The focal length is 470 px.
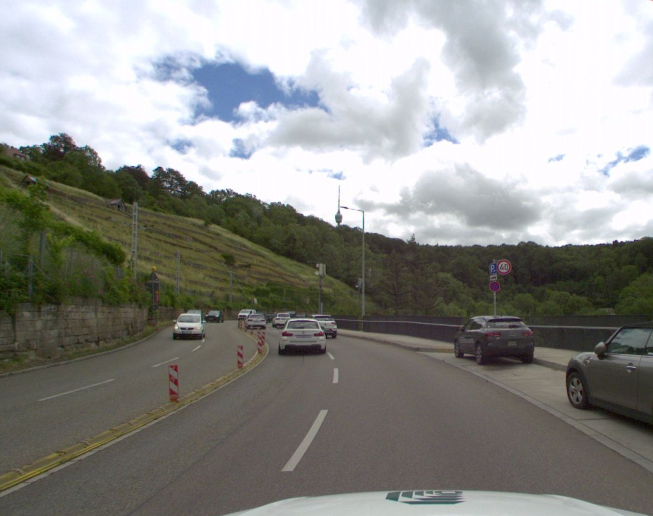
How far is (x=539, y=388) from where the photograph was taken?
8.51 m

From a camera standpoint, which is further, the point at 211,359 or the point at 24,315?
the point at 211,359

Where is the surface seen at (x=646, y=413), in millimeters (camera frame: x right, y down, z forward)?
(3843, 1816, 4851)

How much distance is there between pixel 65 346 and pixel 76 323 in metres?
1.25

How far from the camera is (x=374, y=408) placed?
737 centimetres

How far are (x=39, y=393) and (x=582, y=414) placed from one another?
1125 cm

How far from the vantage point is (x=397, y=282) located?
53299 mm

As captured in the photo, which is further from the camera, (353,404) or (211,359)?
(211,359)

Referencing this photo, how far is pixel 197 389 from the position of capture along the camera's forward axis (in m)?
9.72

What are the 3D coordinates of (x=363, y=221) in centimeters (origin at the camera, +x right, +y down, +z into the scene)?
(355, -307, 4074)

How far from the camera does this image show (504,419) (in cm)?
619

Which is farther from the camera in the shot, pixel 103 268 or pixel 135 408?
pixel 103 268

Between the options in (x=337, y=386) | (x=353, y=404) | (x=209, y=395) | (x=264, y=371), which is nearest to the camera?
(x=353, y=404)

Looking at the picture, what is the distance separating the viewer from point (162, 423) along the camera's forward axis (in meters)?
7.36

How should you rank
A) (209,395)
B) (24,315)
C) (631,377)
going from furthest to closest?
(24,315) → (209,395) → (631,377)

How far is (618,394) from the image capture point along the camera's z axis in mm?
5494

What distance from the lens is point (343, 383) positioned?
10333 mm

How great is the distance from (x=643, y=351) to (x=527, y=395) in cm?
304

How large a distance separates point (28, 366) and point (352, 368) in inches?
386

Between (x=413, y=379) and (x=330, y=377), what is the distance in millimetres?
2172

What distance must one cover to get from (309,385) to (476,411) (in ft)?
14.3

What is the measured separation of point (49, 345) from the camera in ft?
57.9

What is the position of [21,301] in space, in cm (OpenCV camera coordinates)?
(-916, 145, 1667)
